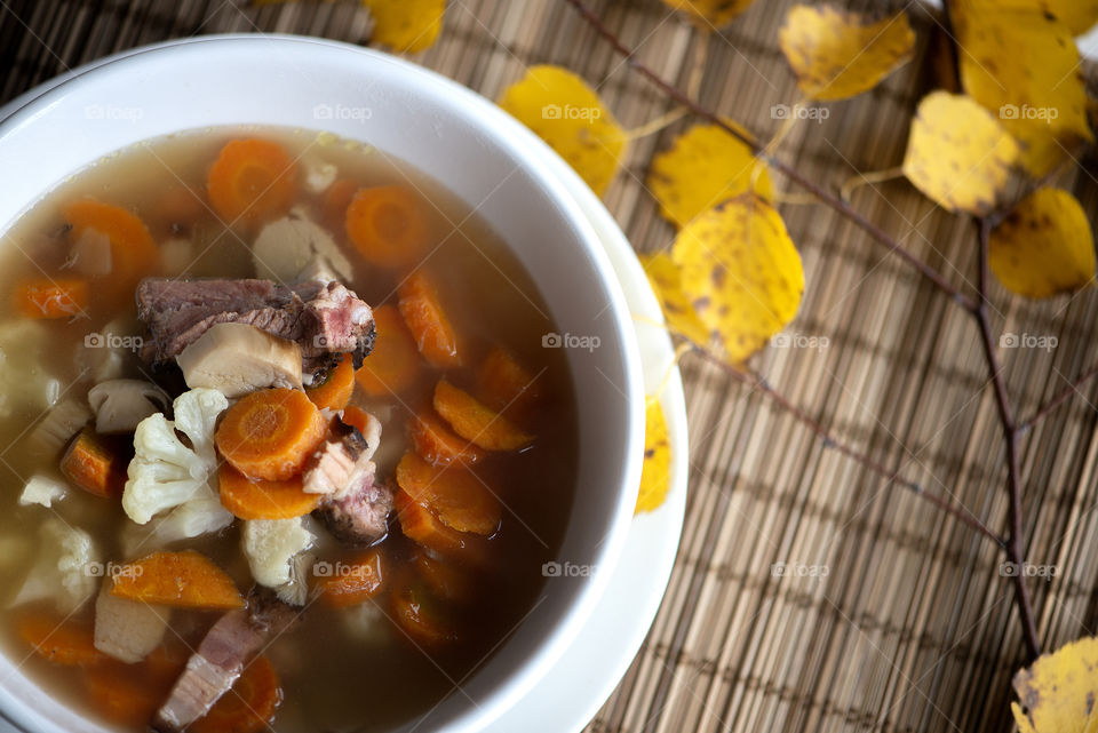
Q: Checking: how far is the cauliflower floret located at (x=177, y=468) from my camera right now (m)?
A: 0.279
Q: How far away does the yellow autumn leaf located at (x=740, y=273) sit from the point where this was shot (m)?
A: 0.330
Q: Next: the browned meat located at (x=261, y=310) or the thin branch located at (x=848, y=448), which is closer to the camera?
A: browned meat
